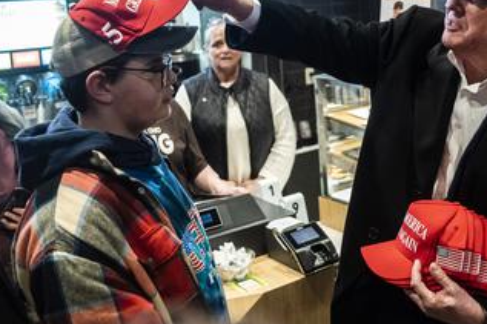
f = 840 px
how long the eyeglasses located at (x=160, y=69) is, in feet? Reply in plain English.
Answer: Along its longest axis, the eyeglasses located at (x=160, y=69) measures 0.5ft.
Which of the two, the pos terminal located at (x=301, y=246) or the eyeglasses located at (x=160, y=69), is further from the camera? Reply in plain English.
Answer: Of the pos terminal located at (x=301, y=246) and the eyeglasses located at (x=160, y=69), the one farther from the camera is the pos terminal.
